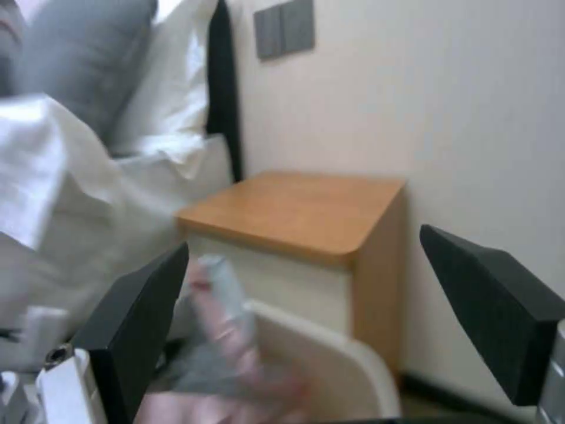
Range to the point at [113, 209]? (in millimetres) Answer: Depth: 454 millimetres.
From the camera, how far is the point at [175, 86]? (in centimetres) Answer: I'd say 73.3 centimetres.
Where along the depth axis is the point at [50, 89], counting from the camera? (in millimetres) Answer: I'd say 554 millimetres.
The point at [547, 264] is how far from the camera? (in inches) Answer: It's 22.0 inches away.
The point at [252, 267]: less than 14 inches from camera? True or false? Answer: False
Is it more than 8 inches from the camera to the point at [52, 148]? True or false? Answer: True
